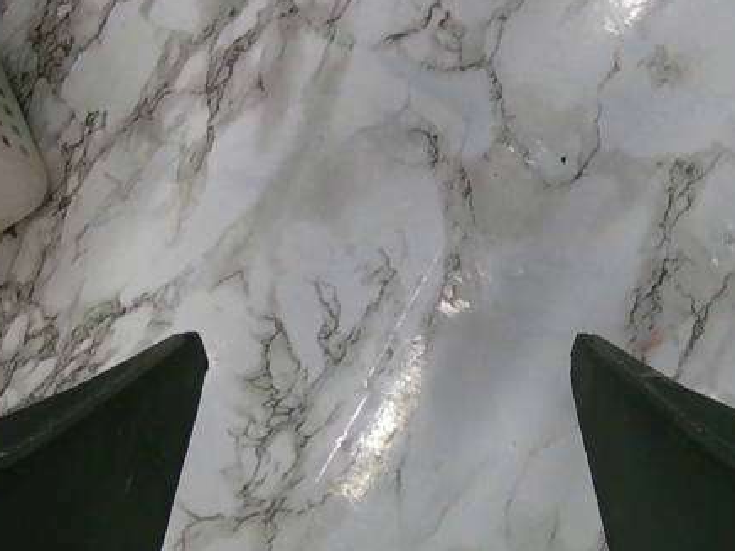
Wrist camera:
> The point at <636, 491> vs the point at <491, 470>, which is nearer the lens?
The point at <636, 491>.
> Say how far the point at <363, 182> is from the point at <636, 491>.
7.5 inches.
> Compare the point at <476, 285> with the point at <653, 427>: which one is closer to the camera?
The point at <653, 427>.
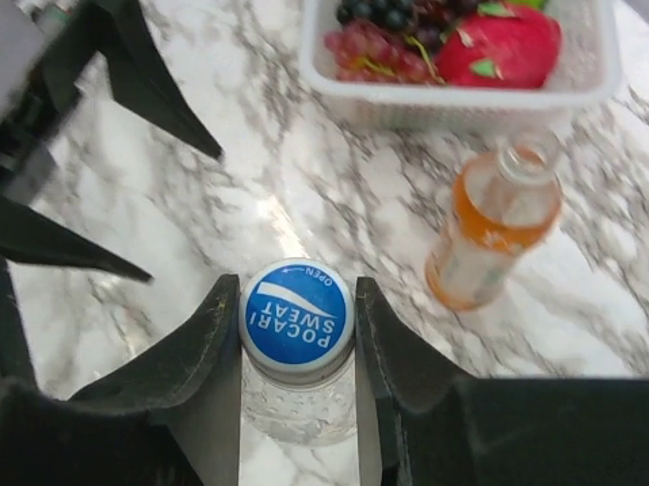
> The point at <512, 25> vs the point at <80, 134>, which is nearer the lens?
The point at <512, 25>.
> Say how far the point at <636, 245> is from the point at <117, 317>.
18.4 inches.
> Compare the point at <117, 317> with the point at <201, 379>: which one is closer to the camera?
The point at <201, 379>.
